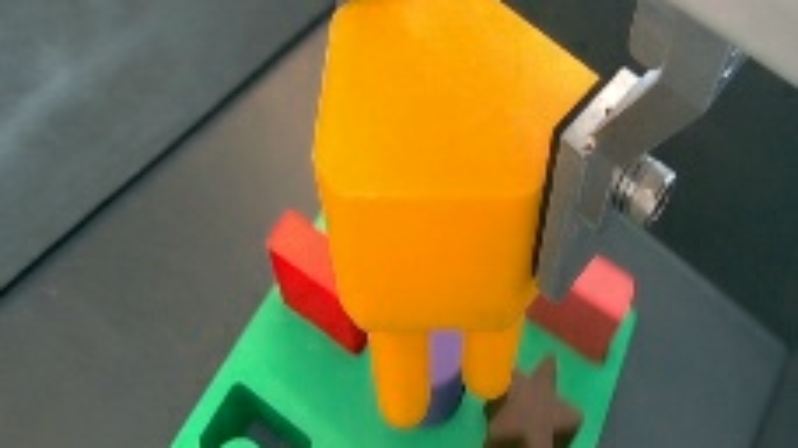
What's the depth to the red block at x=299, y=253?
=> 13.1 inches
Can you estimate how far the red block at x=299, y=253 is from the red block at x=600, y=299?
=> 7.3 inches
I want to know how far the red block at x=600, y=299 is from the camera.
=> 13.1 inches
